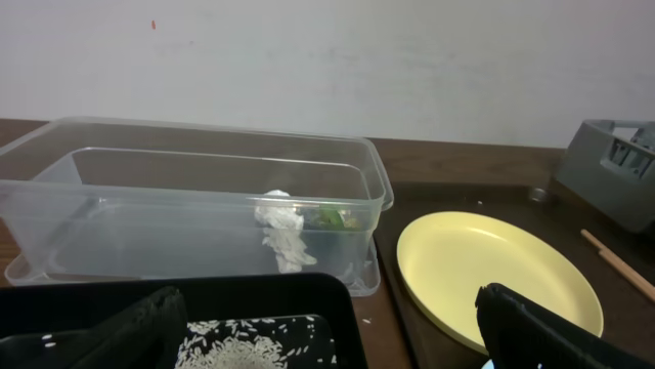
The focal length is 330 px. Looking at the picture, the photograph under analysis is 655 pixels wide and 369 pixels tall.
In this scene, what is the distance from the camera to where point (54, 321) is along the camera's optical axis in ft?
0.78

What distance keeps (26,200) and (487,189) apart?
50.3cm

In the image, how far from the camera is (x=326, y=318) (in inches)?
10.75

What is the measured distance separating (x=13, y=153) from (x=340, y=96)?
0.43 metres

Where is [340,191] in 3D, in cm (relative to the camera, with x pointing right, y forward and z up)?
(1.2, 38.4, -0.7)

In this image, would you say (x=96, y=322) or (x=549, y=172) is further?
(x=549, y=172)

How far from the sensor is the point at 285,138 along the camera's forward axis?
0.35 metres

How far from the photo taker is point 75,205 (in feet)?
0.78

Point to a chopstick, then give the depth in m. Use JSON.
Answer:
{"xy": [619, 263], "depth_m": 0.368}

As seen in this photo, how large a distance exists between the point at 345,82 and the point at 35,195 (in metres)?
0.45

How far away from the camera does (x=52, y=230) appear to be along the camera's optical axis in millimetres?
253

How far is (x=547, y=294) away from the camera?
0.32 m

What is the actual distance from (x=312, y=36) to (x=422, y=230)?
349mm

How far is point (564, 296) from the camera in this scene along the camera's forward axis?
318mm

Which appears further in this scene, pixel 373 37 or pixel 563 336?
pixel 373 37

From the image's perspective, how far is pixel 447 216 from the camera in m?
0.39

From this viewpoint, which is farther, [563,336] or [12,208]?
[12,208]

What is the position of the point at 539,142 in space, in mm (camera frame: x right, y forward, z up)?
(422, 664, 84)

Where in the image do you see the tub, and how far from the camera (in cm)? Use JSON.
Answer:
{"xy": [154, 195], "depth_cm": 23.3}

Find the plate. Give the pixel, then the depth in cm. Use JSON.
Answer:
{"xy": [491, 272], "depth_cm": 34.4}
